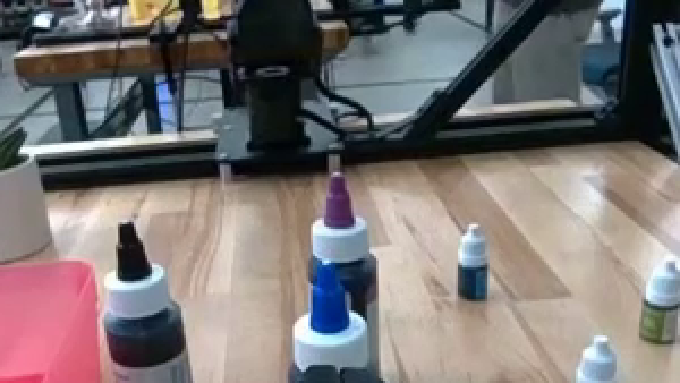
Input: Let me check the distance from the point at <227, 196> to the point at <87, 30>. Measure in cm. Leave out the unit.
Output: 62.6
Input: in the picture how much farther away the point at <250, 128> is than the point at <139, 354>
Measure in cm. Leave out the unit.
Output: 43.6
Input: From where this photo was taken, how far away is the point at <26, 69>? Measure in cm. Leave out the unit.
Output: 110.4
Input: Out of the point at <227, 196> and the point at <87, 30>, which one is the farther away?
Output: point at <87, 30>
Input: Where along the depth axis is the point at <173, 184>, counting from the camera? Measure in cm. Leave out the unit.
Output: 73.0
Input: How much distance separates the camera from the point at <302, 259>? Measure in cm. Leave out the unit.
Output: 55.0
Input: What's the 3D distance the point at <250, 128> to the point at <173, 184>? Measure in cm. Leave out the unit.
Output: 9.6
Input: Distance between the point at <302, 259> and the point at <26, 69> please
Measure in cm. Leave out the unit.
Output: 75.1
